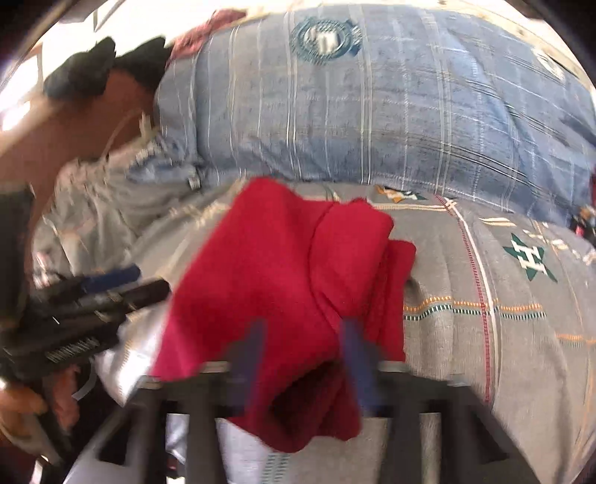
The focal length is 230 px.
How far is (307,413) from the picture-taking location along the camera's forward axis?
12.4 centimetres

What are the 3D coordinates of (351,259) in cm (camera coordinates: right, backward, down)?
(4.0, -17.4, -0.3)

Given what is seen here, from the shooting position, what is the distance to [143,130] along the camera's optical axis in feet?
1.698

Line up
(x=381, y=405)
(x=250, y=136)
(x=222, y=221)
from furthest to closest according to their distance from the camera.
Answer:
(x=250, y=136), (x=222, y=221), (x=381, y=405)

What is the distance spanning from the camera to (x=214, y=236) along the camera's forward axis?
220mm

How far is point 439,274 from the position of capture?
0.200 m

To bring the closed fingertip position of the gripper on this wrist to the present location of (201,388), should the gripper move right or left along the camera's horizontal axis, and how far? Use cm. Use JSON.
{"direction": "left", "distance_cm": 3.5}

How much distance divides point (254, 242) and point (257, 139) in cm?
36.1

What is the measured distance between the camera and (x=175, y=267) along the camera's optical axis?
0.974 feet

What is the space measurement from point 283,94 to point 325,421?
53.7 cm

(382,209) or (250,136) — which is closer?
(382,209)

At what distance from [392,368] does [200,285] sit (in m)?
0.160

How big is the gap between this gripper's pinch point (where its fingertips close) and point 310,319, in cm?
1.4

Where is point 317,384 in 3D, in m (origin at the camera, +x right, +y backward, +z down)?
(0.012, -0.132, 0.076)

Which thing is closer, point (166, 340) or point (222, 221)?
point (166, 340)

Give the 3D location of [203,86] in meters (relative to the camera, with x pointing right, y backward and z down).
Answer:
(-0.250, -0.425, -0.464)

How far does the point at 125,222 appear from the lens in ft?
1.192

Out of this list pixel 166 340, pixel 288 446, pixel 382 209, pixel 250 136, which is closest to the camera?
pixel 288 446

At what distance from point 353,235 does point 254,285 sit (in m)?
0.094

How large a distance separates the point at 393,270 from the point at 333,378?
107 millimetres

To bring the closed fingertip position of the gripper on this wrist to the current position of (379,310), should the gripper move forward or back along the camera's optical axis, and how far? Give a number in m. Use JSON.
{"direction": "forward", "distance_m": 0.034}

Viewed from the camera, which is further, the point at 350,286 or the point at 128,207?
the point at 128,207

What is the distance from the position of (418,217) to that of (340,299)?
9.29 inches

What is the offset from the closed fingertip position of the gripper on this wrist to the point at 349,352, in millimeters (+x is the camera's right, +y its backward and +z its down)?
(20, 38, 1)

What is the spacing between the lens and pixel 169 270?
0.967 feet

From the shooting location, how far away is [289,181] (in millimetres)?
477

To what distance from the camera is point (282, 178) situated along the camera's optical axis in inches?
19.21
